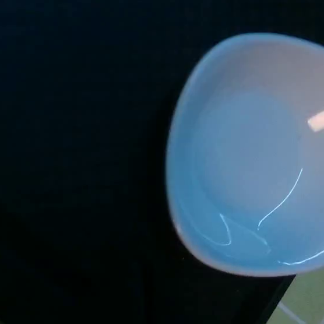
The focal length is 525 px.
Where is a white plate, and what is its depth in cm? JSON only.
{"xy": [269, 156], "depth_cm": 31.3}
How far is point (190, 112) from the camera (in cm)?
27.8
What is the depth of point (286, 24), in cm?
32.0
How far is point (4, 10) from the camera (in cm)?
26.6
